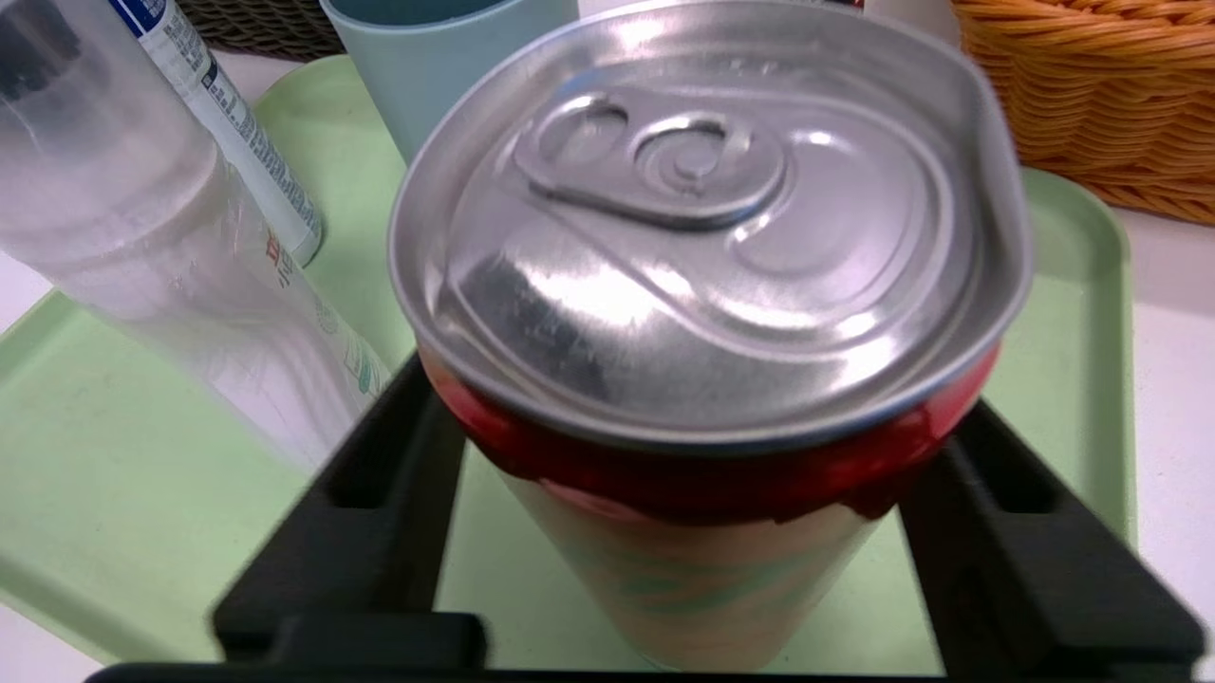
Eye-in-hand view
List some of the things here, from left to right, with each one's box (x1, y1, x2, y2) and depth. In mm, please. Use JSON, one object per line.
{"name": "green tray", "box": [0, 57, 1134, 674], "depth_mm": 207}
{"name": "clear plastic bottle", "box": [0, 0, 387, 471], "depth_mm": 102}
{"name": "blue-gray cup", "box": [321, 0, 578, 162], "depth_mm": 158}
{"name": "orange wicker basket", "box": [952, 0, 1215, 225], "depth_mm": 187}

